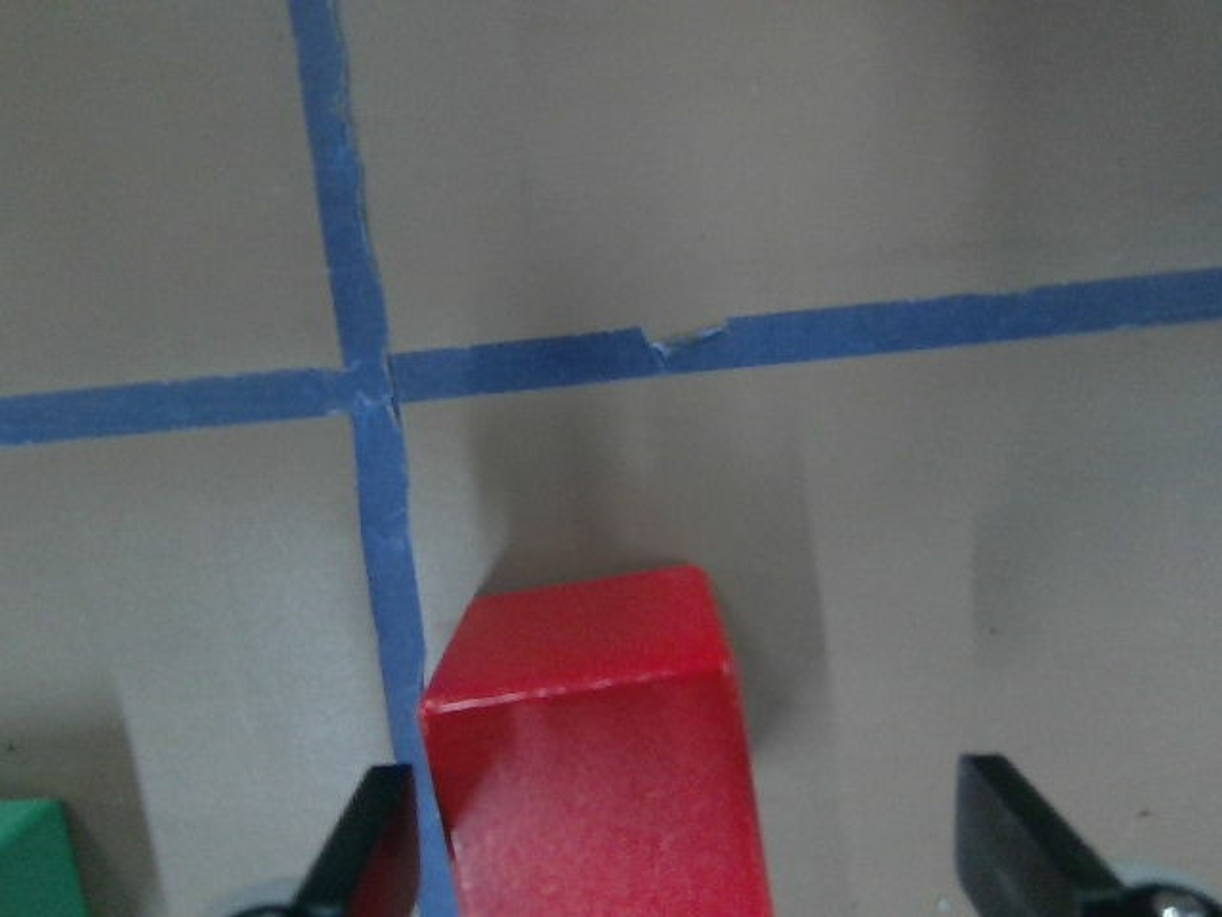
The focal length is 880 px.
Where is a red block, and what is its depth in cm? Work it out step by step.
Location: (583, 711)
Edges: (435, 785), (743, 737)
Size in pixels = sqrt((743 - 435)^2 + (785 - 737)^2) = 312 px
Physical size ≈ 4.8 cm
Distance = focal length * physical size / size in pixels = 880 * 4.8 / 312 = 13.5 cm
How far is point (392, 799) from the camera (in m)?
0.134
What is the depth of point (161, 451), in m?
0.177
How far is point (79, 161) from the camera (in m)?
0.167
